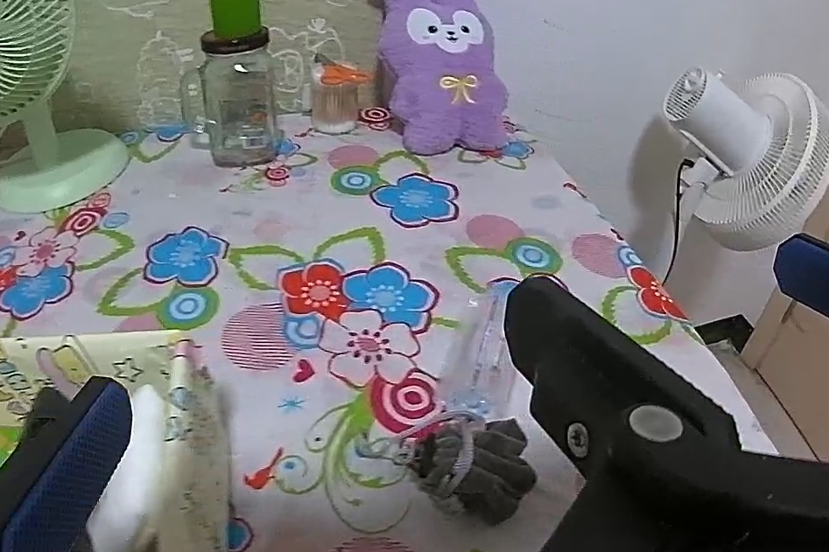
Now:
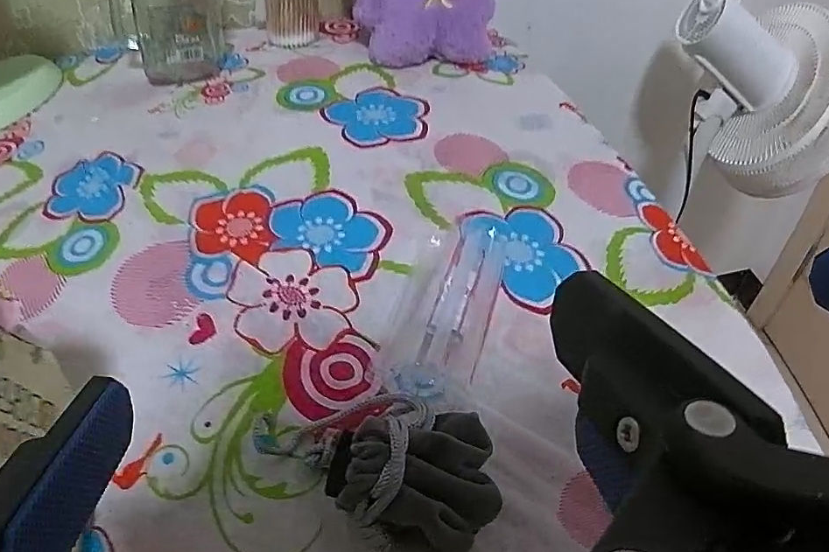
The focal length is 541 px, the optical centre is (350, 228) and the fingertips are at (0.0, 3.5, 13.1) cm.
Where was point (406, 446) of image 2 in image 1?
[472, 440]
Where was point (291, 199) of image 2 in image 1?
[358, 269]
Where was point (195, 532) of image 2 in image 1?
[317, 515]
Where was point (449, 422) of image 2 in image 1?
[496, 426]
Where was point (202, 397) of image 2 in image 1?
[311, 420]
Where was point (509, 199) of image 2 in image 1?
[526, 267]
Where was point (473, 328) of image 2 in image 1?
[507, 364]
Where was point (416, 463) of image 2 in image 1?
[479, 450]
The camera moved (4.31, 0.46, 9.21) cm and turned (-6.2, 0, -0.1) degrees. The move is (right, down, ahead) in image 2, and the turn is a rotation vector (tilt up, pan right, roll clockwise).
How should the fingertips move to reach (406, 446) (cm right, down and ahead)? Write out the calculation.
Same point in image 1: (472, 440)
Lens distortion: too large to triangulate
Depth ≈ 17.5 cm
Right of the camera ≈ 1.9 cm
Down from the camera ≈ 7.5 cm
From the fingertips = (right, down, depth) − fingertips = (1.9, 7.5, 17.5) − (0.0, 3.5, 13.1) = (1.9, 4.0, 4.4) cm
Would closing now pinch that exact spot? no
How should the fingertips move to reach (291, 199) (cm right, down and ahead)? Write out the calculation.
Same point in image 1: (358, 269)
Lens distortion: small
Without the rotation = (358, 269) rotated by (6.2, 0, 0.1) degrees = (358, 210)
Shift in x = 358 − 291 = 67 px
Pixels from centre = 358 − 350 = 8 px
Depth = (focal length × move right − pixels from centre × move ahead) ÷ shift = (541 × 4.31 − 8 × 9.21) ÷ 67 = (2331.71 − 73.68) ÷ 67 = 2258.03 ÷ 67 = 33.7 cm
Right of the camera = (x − centre x) × depth ÷ focal length = (291 − 350) × 33.7 ÷ 541 = -3.7 cm
Down from the camera = (y − centre y) × depth ÷ focal length = (199 − 228) × 33.7 ÷ 541 = -1.8 cm
From the fingertips = (right, down, depth) − fingertips = (-3.7, -1.8, 33.7) − (0.0, 3.5, 13.1) = (-3.7, -5.3, 20.6) cm
Would closing now pinch that exact spot? no
